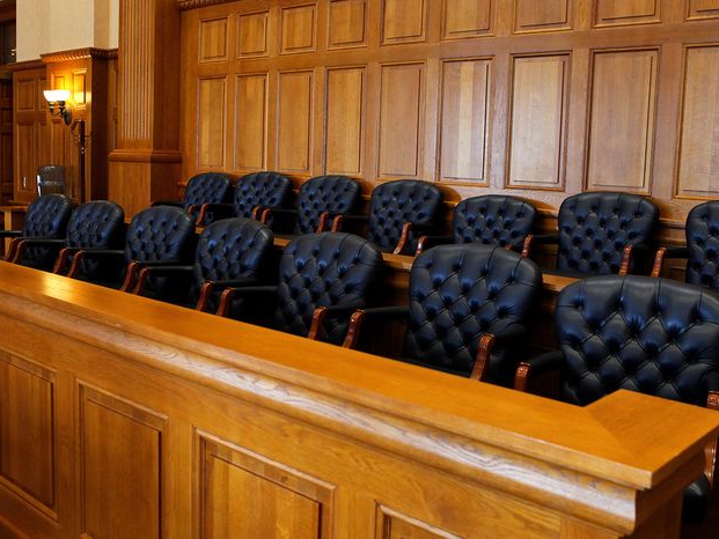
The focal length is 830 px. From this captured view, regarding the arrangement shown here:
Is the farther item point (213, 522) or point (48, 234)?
point (48, 234)

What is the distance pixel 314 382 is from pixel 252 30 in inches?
222

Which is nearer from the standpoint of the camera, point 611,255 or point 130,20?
point 611,255

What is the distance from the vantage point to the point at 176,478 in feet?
6.05

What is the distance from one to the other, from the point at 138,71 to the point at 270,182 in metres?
1.90

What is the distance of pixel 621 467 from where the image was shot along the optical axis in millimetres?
1097

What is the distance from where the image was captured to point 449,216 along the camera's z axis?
5.39 m

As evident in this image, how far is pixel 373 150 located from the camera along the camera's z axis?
585cm

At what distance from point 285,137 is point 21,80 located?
5.12m

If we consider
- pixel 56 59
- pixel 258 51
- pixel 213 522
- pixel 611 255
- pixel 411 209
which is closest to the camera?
pixel 213 522

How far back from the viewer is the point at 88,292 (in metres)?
2.30

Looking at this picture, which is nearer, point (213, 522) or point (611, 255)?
point (213, 522)

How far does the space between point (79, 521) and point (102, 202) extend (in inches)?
129

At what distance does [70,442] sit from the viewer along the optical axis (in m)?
2.19

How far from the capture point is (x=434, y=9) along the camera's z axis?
5.45 meters

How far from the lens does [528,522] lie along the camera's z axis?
1227 mm

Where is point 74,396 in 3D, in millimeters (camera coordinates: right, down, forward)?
(-737, 328, 2164)

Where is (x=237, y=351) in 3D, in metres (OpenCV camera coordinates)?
(-0.24, 0.16, 1.65)

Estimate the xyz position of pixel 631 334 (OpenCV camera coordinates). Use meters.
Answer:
(0.80, 0.19, 2.44)

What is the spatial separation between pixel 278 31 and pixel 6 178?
619 cm

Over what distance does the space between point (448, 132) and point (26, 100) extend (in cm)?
651

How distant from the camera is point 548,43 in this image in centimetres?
493

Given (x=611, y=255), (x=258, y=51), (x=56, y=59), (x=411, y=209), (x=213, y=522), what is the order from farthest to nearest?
1. (x=56, y=59)
2. (x=258, y=51)
3. (x=411, y=209)
4. (x=611, y=255)
5. (x=213, y=522)
